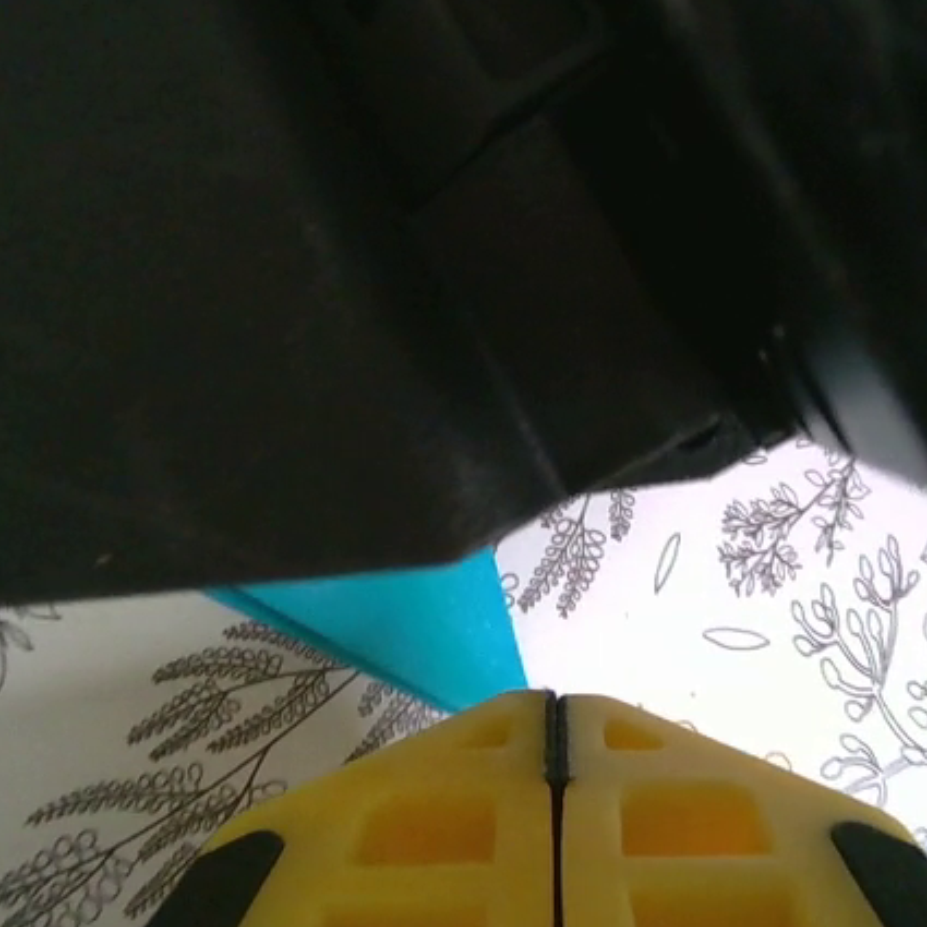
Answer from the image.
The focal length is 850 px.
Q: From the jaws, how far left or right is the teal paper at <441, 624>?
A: Left by 1.3 centimeters
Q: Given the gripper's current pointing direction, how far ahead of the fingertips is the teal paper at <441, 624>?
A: 0.8 centimeters
